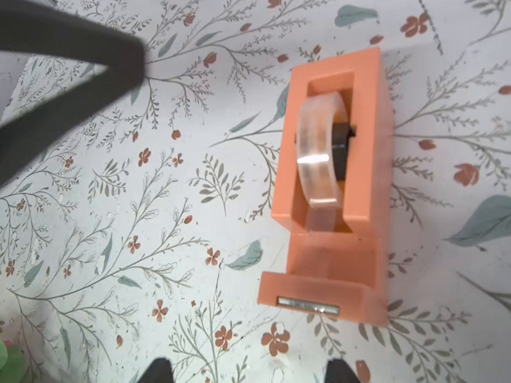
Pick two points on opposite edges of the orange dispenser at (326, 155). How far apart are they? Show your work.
Actual size ≈ 11.0 cm
Opposite edges: (322, 312), (330, 58)
Apparent size = √((330 - 322)² + (312 - 58)²) = 254 px
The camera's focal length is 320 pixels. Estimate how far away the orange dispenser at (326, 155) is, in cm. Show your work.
Depth = focal length · actual size / apparent size = 320 · 11.0 / 254 = 13.9 cm
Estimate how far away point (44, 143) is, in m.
0.10
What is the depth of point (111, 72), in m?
0.11
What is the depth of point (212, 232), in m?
0.23
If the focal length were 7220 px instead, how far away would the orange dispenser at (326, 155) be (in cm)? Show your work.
Depth = focal length · actual size / apparent size = 7220 · 11.0 / 254 = 312.7 cm
